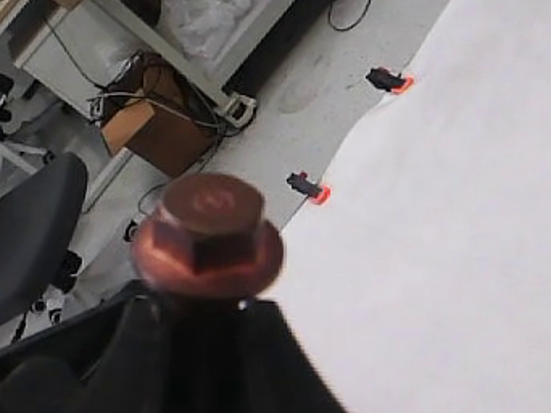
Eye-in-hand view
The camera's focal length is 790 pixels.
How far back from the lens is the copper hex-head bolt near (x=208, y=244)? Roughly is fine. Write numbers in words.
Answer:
Nine centimetres
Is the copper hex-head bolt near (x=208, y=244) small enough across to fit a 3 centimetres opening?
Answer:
Yes
